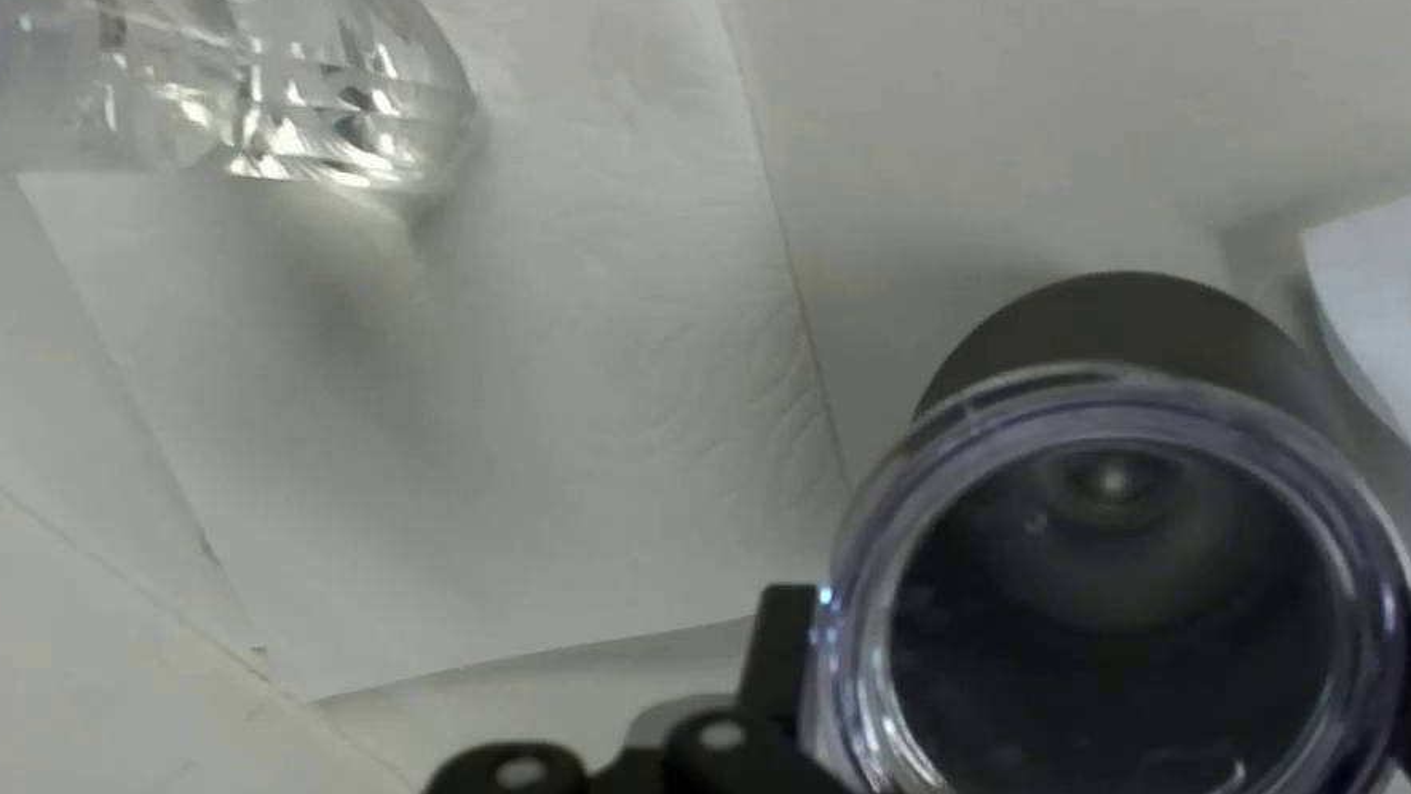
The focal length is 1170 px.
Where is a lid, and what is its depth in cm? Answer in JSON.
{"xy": [1113, 659], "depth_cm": 18.4}
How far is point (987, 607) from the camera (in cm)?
18.1
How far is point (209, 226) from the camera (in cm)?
29.3
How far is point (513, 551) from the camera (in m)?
0.310
